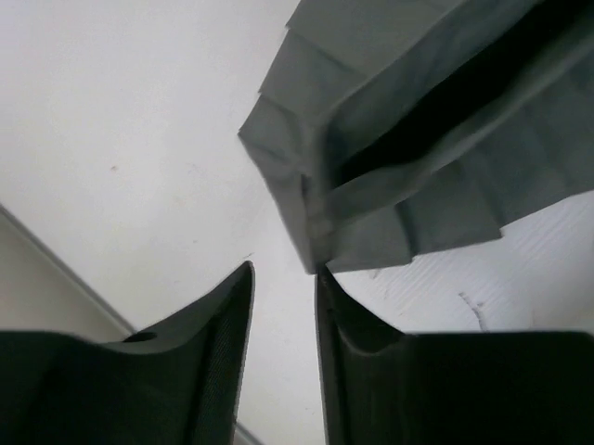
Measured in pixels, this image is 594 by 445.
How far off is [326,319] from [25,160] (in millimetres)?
470

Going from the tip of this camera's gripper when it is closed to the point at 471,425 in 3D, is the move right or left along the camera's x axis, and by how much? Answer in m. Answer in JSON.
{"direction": "right", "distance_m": 0.020}

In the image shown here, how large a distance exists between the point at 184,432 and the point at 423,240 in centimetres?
23.6

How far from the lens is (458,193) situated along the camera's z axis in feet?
0.815

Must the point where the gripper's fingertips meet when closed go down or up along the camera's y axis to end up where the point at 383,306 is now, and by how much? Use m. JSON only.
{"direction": "down", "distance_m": 0.049}

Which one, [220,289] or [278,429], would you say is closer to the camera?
[220,289]

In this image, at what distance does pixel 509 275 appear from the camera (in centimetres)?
25.7

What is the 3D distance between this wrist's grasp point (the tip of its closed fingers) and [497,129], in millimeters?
169

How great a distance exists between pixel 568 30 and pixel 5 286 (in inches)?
23.76

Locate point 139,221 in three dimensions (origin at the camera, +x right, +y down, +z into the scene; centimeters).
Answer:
(-16.3, -0.5, 37.5)

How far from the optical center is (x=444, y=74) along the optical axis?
0.215 meters

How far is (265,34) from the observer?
0.279 meters

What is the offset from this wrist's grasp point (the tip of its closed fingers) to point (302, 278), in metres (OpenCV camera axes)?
(0.011, 0.029, 0.171)

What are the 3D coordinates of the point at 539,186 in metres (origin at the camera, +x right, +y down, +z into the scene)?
(0.157, -0.025, 0.233)

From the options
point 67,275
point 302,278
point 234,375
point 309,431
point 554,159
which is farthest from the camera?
point 67,275

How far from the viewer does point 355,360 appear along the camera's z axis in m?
0.043

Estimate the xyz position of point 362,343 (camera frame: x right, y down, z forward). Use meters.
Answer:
(0.013, 0.023, 0.070)

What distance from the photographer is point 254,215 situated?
32.3 cm

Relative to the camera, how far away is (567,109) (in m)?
0.212

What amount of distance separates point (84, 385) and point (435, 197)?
249 millimetres

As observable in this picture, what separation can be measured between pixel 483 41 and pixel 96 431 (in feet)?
0.810

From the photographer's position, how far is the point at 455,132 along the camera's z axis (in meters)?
0.225

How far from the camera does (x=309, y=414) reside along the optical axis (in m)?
0.356

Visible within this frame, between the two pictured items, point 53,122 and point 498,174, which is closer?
point 498,174

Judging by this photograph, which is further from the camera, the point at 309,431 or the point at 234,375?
the point at 309,431

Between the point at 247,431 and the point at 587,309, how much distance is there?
336 millimetres

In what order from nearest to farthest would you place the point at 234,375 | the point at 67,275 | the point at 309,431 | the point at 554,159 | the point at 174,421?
the point at 174,421 < the point at 234,375 < the point at 554,159 < the point at 309,431 < the point at 67,275
